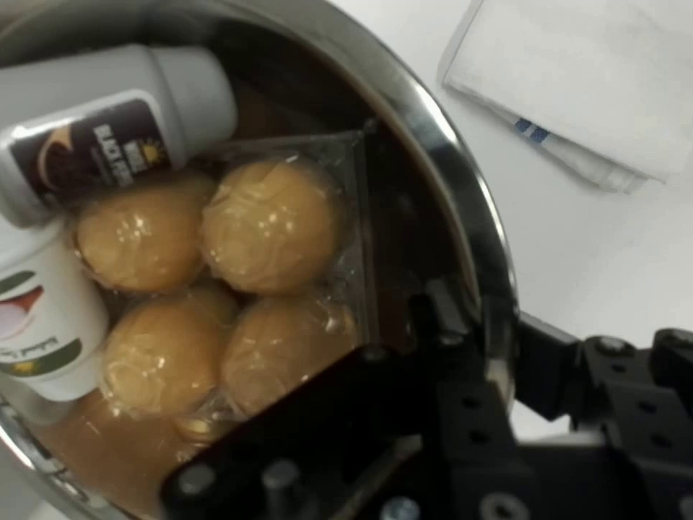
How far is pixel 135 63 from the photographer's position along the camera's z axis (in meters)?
0.162

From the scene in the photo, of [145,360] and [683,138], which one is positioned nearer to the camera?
[145,360]

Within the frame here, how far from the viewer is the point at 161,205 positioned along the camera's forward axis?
18.2cm

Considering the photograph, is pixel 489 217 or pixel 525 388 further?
pixel 489 217

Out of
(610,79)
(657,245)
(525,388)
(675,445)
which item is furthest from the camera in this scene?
(657,245)

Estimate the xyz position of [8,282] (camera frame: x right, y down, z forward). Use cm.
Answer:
(-11.1, 0.7, 17.6)

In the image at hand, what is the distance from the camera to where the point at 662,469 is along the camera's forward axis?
0.080 m

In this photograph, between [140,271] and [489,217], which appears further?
[140,271]

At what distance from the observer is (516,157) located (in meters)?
0.405

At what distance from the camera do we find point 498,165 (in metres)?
0.410

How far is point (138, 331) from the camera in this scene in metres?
0.191

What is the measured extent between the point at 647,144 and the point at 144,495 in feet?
1.200

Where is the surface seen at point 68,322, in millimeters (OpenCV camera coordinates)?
(-100, 22, 192)

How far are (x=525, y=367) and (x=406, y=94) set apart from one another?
78 mm

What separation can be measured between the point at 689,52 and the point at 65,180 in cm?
37.0

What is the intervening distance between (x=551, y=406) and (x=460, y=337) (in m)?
0.029

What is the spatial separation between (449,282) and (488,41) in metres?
0.267

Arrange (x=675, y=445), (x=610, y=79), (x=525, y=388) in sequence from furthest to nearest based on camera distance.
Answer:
(x=610, y=79) → (x=525, y=388) → (x=675, y=445)

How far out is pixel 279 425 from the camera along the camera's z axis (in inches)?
3.83

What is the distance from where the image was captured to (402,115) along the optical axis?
0.479 ft

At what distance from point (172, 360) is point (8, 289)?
0.188 feet

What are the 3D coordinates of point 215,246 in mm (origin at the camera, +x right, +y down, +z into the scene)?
(-43, -4, 175)

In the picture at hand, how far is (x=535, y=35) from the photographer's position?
357 millimetres
